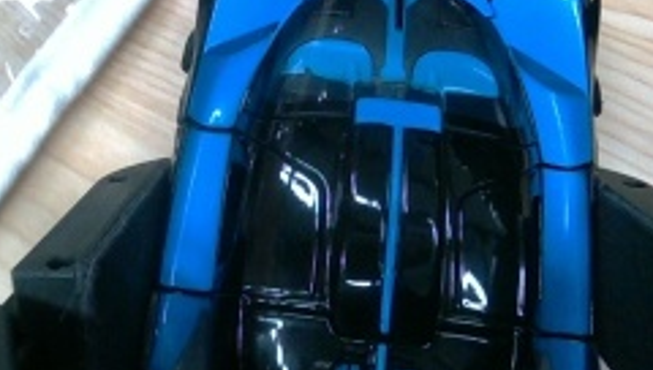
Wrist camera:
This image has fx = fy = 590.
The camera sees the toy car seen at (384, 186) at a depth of 7.3 centimetres.
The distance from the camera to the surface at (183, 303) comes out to 7.3 centimetres.
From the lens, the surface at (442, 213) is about 7.3 centimetres away.
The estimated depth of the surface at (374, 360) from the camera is 6.9 centimetres.
